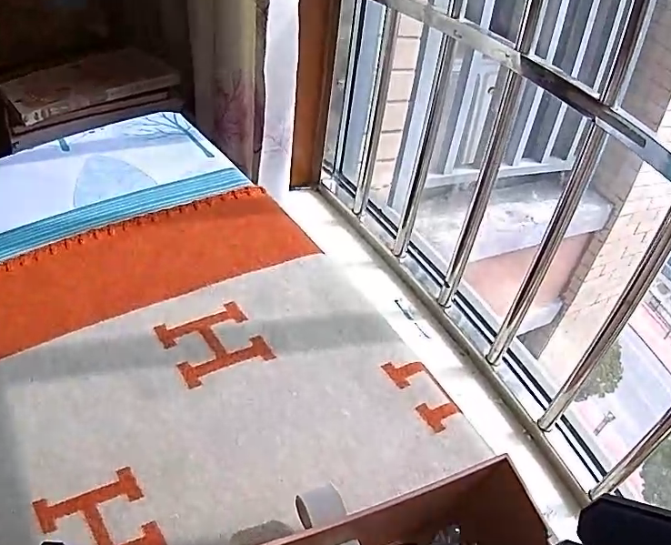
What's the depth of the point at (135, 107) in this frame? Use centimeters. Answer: approx. 76.3 cm
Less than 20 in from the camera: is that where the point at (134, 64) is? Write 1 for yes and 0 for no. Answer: 0
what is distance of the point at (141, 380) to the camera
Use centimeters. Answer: approx. 24.8 cm
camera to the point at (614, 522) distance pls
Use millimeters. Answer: approx. 132 mm
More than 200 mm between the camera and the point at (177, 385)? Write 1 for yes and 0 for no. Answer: 1
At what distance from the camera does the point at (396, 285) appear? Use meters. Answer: approx. 0.874 m
